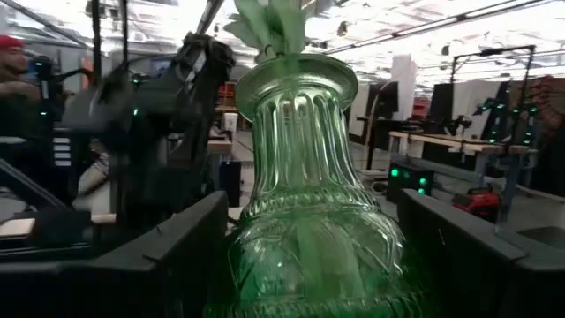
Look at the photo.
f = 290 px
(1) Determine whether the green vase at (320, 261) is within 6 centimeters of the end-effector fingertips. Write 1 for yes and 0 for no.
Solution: 1
